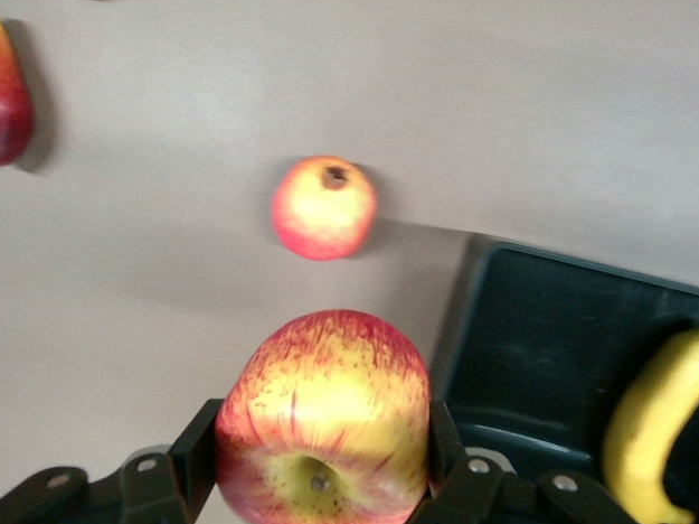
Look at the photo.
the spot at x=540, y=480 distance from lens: 10.4 centimeters
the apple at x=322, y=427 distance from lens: 11.8 centimeters
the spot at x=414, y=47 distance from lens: 33.4 centimeters
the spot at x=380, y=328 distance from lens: 15.3 centimeters
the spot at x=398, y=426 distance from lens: 12.2 centimeters
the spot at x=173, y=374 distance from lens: 42.5 centimeters
